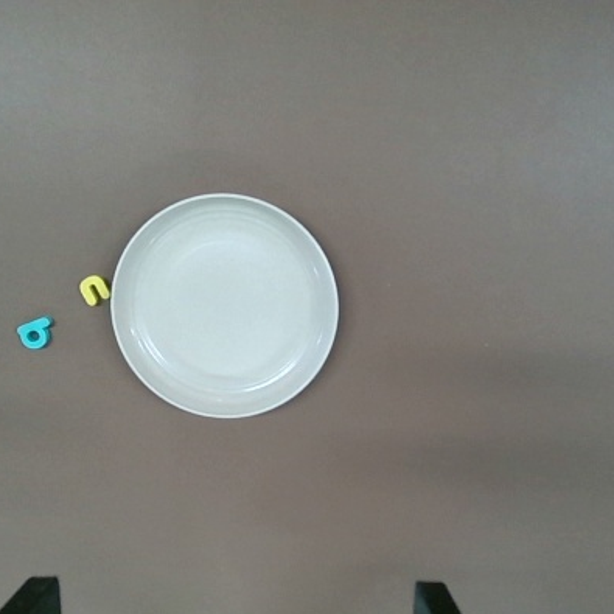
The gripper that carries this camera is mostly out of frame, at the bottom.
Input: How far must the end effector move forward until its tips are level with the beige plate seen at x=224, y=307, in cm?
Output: Roughly 39.5 centimeters ahead of the tips.
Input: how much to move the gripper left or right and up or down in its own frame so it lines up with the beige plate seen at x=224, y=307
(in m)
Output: It's 0.038 meters to the left and 0.077 meters up.
